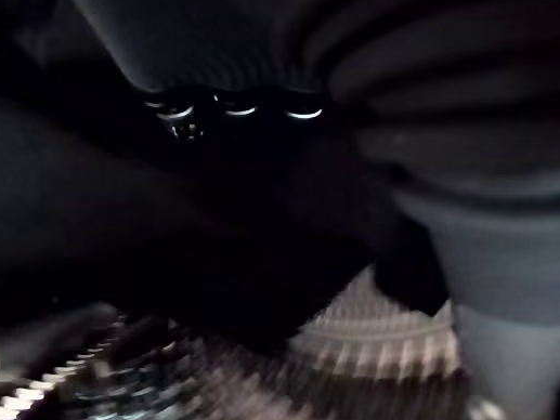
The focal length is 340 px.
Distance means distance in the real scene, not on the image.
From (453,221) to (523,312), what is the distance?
1.00 inches

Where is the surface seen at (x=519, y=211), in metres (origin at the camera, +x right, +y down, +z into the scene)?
(0.034, 0.000, 0.048)

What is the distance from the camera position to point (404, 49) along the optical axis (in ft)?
0.161

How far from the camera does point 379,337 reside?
0.095m

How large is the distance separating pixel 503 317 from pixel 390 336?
36 millimetres

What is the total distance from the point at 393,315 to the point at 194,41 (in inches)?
3.23

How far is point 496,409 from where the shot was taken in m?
0.073

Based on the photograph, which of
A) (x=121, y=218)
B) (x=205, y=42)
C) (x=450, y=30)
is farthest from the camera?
(x=121, y=218)

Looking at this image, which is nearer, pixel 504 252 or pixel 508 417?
pixel 504 252

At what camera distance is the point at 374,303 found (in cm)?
9.4

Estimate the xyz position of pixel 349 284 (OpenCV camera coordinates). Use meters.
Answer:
(0.022, 0.024, 0.107)

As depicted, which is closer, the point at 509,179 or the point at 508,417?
the point at 509,179

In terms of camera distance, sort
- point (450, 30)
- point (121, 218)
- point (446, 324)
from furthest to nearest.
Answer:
point (121, 218) → point (446, 324) → point (450, 30)

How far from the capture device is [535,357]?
6.6cm

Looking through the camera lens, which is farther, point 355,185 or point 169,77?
point 355,185

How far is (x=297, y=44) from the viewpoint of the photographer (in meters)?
0.053

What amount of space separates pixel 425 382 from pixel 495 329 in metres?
0.039

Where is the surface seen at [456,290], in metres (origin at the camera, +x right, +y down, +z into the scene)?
(0.033, 0.015, 0.062)

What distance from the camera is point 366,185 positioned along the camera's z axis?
0.092 m

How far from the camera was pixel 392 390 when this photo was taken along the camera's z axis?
0.100 metres

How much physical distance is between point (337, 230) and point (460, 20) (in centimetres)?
7.3

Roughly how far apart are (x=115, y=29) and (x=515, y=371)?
0.103 m

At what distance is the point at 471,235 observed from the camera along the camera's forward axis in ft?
0.173
